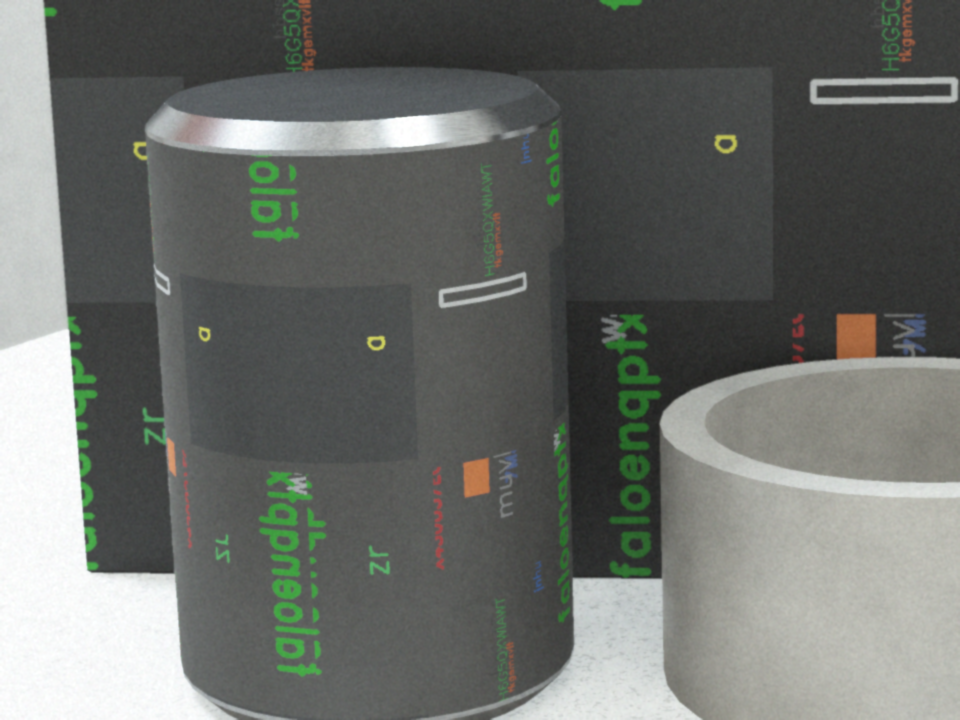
1. The spot at pixel (853, 472) is it farther from camera than the can at (365, 391)?
yep
2. Give the depth of the spot at pixel (578, 487) relative to the camera. Measure in centimeters. No need to be exact. Write numbers in words.
fifty-one centimetres
3. Can you tell how far the spot at pixel (809, 596) is from the camera? Measure in centimeters. No need to be exact. Write numbers in words.
forty-two centimetres
